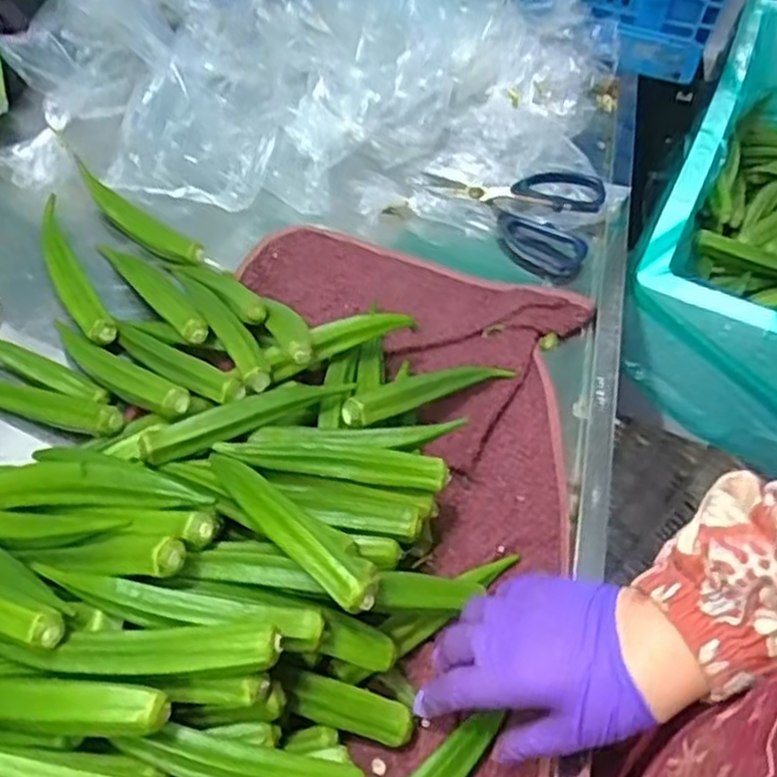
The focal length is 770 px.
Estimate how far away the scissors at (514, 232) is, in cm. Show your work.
Opposite edges: (429, 186), (604, 185)
Physical span across the view ≈ 15.6 cm
Span in the image = sqrt((604 - 429)^2 + (186 - 185)^2) = 175 px
Depth = focal length * physical span / span in the image = 770 * 15.6 / 175 = 68.6 cm
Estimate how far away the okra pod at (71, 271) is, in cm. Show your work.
Opposite edges: (44, 207), (109, 344)
Physical span across the view ≈ 11.4 cm
Span in the image = sqrt((109 - 44)^2 + (344 - 207)^2) = 152 px
Depth = focal length * physical span / span in the image = 770 * 11.4 / 152 = 57.8 cm
